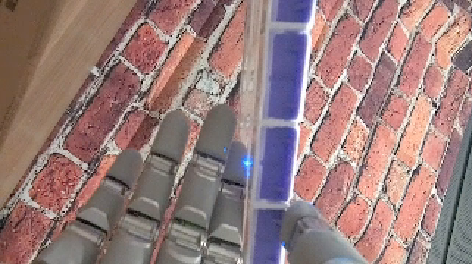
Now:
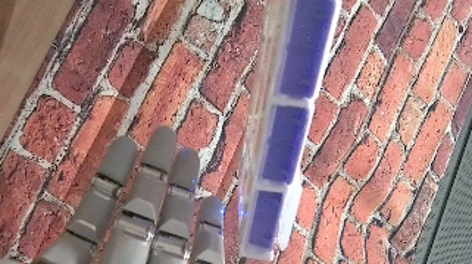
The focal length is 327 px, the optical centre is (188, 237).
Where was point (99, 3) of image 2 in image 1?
[109, 78]
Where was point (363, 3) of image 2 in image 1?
[344, 82]
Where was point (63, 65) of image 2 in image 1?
[75, 128]
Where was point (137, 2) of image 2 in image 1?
[143, 78]
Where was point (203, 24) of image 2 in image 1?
[201, 96]
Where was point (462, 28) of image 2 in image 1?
[435, 104]
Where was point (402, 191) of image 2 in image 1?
[394, 248]
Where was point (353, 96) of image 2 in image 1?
[340, 159]
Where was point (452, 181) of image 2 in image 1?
[447, 244]
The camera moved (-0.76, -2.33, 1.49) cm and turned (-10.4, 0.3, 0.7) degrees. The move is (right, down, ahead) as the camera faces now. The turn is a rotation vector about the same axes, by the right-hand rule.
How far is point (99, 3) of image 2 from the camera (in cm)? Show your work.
Match in image 1: (109, 78)
Lens distortion: small, but non-square pixels can throw off triangulation
Depth ≈ 51.1 cm
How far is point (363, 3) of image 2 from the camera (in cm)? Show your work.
Match in image 1: (344, 82)
Lens distortion: small, but non-square pixels can throw off triangulation
Depth ≈ 65.6 cm
